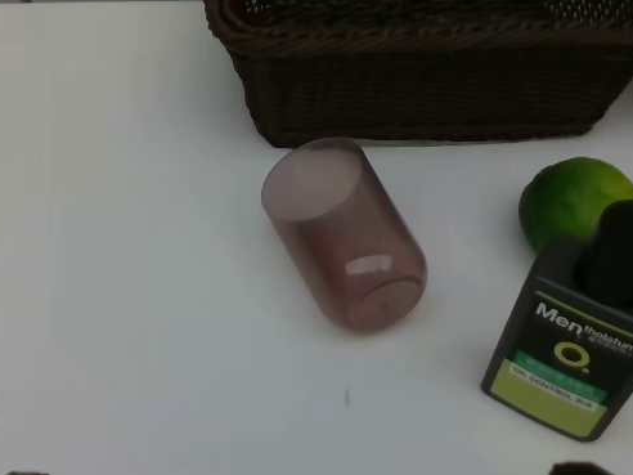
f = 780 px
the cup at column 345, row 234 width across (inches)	2.5
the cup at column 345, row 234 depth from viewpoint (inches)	16.1
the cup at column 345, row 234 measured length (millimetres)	112
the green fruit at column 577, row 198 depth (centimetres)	44.0
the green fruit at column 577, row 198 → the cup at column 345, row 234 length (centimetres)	13.8
